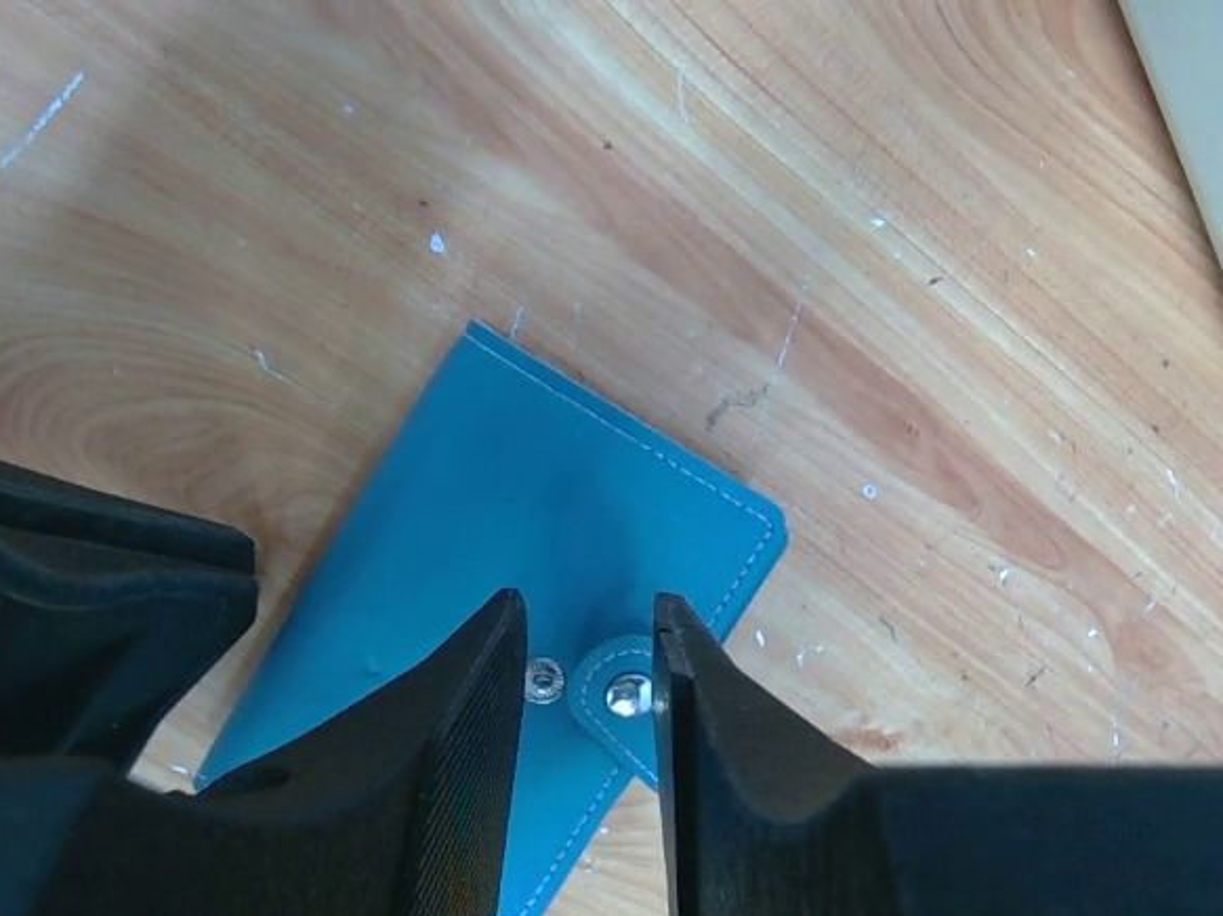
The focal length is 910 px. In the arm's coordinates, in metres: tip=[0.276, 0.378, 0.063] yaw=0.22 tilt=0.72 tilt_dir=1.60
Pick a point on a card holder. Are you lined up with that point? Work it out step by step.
Card holder: at (532, 494)
Spot straight below the gripper: (574, 579)
Offset right in the picture: about -0.008 m
Offset up in the picture: about 0.016 m
Picture right, in the arm's axes = (cos(yaw), sin(yaw)) = (cos(0.22), sin(0.22)) = (0.976, 0.218)
Picture up, in the arm's axes = (-sin(yaw), cos(yaw)) = (-0.218, 0.976)
Move = offset right * picture right + offset up * picture up = -0.008 * (0.976, 0.218) + 0.016 * (-0.218, 0.976) = (-0.011, 0.014) m
Target = tip + move = (0.276, 0.378) + (-0.011, 0.014) = (0.265, 0.392) m
Length of the move = sqrt((-0.011)^2 + 0.014^2) = 0.018 m
Lined up (within 0.02 m)? 0.018 < 0.02, so yes
